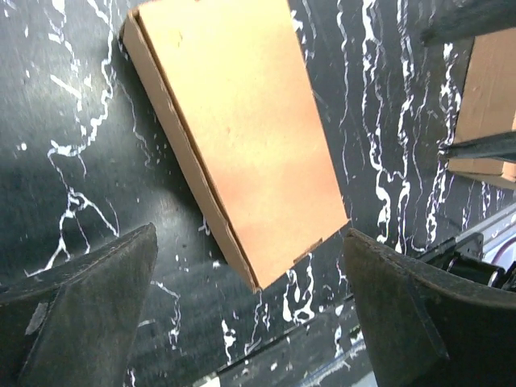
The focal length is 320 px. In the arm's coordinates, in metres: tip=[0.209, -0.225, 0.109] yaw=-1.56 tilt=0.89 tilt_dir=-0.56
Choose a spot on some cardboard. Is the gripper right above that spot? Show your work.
Cardboard: pixel (219, 64)
Where the gripper would land: (175, 204)
Offset right in the picture: about 0.007 m
Offset up in the picture: about 0.086 m
Picture right, in the arm's axes = (cos(yaw), sin(yaw)) = (cos(-1.56), sin(-1.56)) = (0.011, -1.000)
Picture up, in the arm's axes = (-sin(yaw), cos(yaw)) = (1.000, 0.011)
Move = offset right * picture right + offset up * picture up = 0.007 * (0.011, -1.000) + 0.086 * (1.000, 0.011) = (0.086, -0.006) m
New position = tip + move = (0.209, -0.225) + (0.086, -0.006) = (0.295, -0.231) m
Length of the move = sqrt(0.086^2 + (-0.006)^2) = 0.086 m
Lined up (within 0.02 m)? 0.086 >= 0.02, so no
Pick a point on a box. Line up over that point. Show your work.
Box: pixel (488, 108)
Where the gripper would land: (175, 204)
Offset right in the picture: about 0.396 m
Offset up in the picture: about 0.091 m
Picture right, in the arm's axes = (cos(yaw), sin(yaw)) = (cos(-1.56), sin(-1.56)) = (0.011, -1.000)
Picture up, in the arm's axes = (-sin(yaw), cos(yaw)) = (1.000, 0.011)
Move = offset right * picture right + offset up * picture up = 0.396 * (0.011, -1.000) + 0.091 * (1.000, 0.011) = (0.095, -0.395) m
New position = tip + move = (0.209, -0.225) + (0.095, -0.395) = (0.304, -0.620) m
Length of the move = sqrt(0.095^2 + (-0.395)^2) = 0.406 m
Lined up before the move (within 0.02 m)? 0.406 >= 0.02, so no
